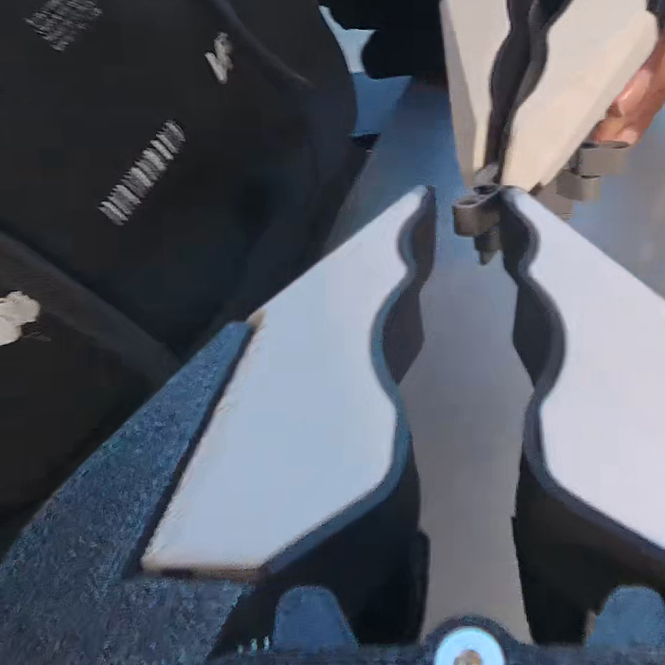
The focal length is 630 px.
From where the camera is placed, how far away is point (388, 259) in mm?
108

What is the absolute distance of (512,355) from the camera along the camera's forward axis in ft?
0.766

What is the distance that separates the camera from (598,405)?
7.7 centimetres

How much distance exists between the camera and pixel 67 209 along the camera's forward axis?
0.231 m

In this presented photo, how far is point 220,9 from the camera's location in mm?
266

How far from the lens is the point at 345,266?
0.108 metres

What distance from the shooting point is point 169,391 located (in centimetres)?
9.1

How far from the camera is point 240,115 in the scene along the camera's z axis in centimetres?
27.8
